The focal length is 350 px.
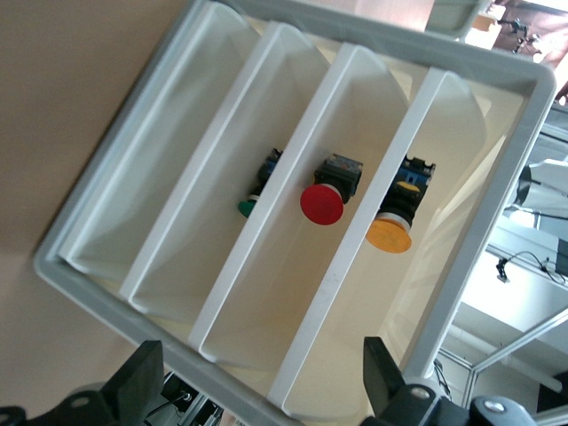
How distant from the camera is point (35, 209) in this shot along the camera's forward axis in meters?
0.261

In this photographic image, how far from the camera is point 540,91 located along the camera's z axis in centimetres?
20.9

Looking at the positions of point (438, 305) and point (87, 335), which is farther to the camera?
point (87, 335)

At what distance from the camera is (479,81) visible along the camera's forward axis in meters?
0.233

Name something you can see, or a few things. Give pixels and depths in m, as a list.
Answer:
- button [390, 232]: 0.258 m

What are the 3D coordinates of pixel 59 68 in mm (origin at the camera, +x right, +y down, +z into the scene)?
(-155, -101, 232)

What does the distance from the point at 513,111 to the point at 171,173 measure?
0.286 metres

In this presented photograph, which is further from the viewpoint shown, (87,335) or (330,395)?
(87,335)

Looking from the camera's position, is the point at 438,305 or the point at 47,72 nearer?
the point at 438,305

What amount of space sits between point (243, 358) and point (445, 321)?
0.456 feet

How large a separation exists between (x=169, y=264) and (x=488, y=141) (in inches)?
10.78

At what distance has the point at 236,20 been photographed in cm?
29.6

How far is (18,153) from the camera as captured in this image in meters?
0.233

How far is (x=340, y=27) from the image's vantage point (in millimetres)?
251

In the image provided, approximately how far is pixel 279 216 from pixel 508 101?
17.8 centimetres

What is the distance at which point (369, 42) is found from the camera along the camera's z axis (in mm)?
251

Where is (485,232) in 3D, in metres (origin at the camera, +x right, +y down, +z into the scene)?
(0.116, 0.009, 0.199)

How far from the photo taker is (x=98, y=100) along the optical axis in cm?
26.7
